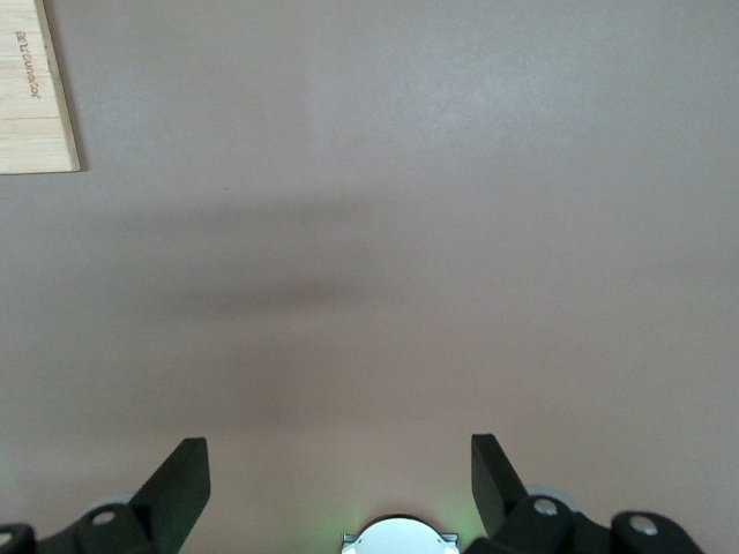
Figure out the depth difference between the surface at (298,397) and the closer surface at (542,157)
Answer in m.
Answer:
0.113 m
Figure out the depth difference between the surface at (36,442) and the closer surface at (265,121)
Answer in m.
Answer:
0.155 m
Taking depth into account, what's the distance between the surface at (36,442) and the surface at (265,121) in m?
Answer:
0.619 m
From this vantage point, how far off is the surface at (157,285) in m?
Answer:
0.609 m
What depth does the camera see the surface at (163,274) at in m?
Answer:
0.604 m
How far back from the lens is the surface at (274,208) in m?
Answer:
0.571 m
